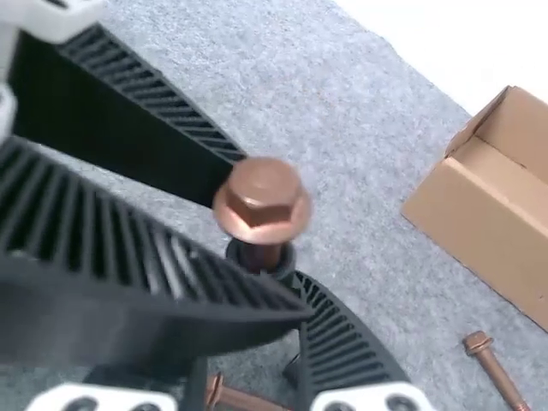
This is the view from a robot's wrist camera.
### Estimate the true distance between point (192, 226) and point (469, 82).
Around 38.2 cm, point to point.

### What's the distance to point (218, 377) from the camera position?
The depth is 20.4 cm.

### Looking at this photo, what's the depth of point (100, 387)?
Depth: 7.3 cm.

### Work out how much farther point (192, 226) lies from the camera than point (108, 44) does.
My estimate is 17.8 cm.

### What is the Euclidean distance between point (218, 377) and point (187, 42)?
Estimated: 32.3 cm.

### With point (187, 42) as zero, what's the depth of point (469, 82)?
It's 7.1 cm deeper.

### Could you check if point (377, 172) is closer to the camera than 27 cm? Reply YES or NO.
NO

